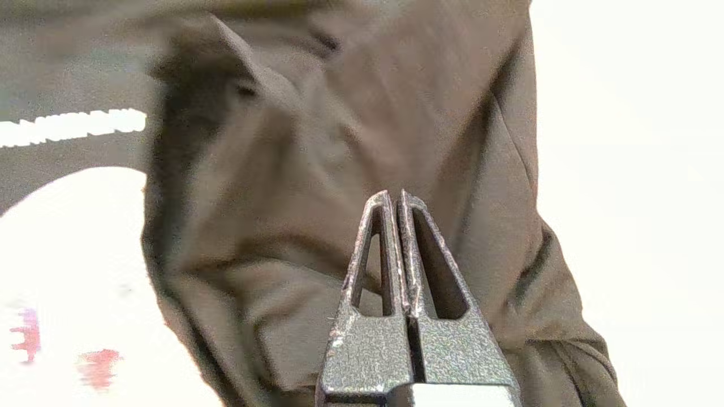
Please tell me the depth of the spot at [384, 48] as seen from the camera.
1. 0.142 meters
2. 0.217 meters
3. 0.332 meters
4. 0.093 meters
1
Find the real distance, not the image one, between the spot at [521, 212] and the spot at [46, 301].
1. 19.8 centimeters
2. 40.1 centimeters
1
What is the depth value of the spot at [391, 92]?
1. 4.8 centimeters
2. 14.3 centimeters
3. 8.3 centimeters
2
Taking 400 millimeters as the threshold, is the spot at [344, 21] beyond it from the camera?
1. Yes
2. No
2
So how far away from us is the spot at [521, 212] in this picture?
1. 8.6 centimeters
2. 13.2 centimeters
2
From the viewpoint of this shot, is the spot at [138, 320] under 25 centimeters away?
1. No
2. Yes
2
